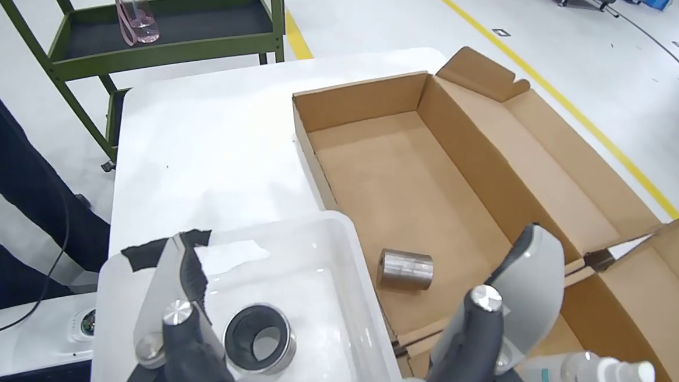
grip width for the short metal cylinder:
40 mm
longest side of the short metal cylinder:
56 mm
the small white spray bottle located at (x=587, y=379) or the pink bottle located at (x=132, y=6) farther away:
The pink bottle
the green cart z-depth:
768 mm
